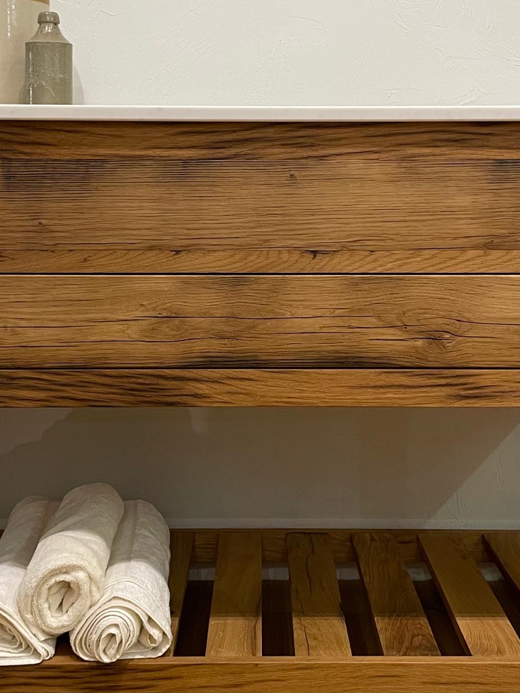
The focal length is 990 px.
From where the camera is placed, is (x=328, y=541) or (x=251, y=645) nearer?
(x=251, y=645)

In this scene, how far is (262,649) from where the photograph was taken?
1339 mm

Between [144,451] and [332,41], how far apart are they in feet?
2.35

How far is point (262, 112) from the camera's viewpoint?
105cm

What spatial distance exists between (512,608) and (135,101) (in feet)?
3.13

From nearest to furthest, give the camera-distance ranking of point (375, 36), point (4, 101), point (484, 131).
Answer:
point (484, 131), point (4, 101), point (375, 36)

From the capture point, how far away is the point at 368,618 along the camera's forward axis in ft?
4.63

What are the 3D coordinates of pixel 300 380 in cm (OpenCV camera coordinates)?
(4, 4, 109)

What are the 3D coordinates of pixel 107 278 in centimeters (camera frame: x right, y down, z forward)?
(-17, -7, 108)

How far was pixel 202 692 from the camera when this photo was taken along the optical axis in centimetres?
112

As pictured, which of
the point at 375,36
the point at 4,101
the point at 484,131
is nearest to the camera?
the point at 484,131

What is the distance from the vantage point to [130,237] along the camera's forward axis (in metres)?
1.08

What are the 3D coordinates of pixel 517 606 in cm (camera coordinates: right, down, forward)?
(38, 38, 144)

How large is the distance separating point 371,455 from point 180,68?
688 millimetres

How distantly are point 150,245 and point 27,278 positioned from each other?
5.5 inches

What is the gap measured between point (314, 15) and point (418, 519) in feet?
2.70

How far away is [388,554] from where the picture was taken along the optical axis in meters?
1.53

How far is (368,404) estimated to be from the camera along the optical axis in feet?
3.58

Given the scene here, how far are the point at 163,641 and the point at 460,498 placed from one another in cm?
67

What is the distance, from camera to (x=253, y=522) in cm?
162

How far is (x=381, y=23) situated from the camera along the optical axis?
1530 millimetres

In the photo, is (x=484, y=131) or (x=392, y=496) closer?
(x=484, y=131)

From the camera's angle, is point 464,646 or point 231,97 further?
point 231,97
